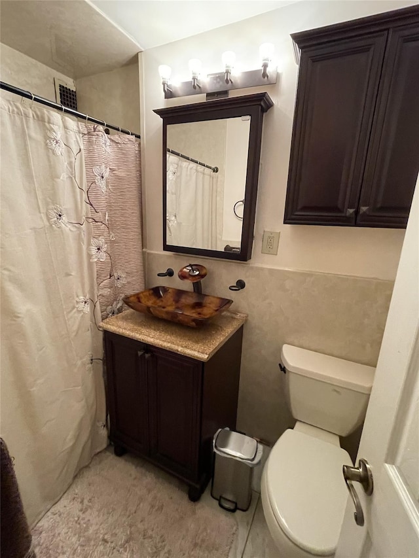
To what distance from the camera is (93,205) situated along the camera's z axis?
136 centimetres

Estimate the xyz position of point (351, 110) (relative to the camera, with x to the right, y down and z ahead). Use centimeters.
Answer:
(57, -68, 101)

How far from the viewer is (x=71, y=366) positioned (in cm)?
136

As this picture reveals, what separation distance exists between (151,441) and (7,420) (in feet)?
2.34

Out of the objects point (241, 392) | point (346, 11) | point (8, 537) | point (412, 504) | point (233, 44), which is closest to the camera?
point (412, 504)

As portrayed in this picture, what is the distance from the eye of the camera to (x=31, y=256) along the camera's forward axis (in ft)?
3.66

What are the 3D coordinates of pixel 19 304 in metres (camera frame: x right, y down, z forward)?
(-0.83, 0.11, 1.10)

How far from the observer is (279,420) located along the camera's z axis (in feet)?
5.19

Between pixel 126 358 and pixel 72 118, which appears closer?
pixel 126 358

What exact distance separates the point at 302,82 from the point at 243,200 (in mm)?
543

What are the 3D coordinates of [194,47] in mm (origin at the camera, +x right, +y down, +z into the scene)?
(-83, -1307, 1416)

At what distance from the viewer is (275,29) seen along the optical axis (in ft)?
4.06

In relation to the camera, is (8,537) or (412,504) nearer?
(412,504)

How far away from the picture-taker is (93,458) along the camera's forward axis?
1563 millimetres

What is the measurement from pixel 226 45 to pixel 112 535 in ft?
8.33

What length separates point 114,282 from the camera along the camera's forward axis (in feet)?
5.14

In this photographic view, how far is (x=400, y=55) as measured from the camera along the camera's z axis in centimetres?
91

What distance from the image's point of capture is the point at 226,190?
1.43 meters

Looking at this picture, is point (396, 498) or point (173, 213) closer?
point (396, 498)

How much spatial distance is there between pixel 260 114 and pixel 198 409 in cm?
149

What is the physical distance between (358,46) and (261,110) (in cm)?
43

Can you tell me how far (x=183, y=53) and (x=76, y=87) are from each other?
0.94 meters

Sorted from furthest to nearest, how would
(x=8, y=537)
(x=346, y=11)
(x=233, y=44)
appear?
(x=233, y=44)
(x=346, y=11)
(x=8, y=537)
